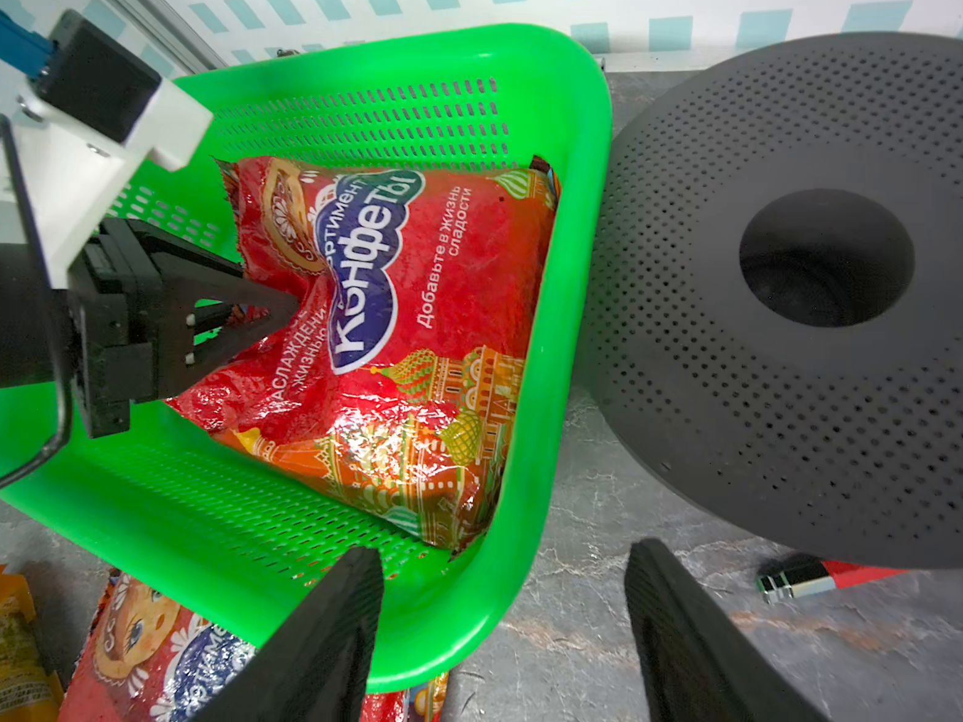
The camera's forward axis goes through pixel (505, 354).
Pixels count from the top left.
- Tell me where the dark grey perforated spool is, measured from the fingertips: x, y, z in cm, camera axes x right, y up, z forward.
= (12.8, 2.2, 3.8)
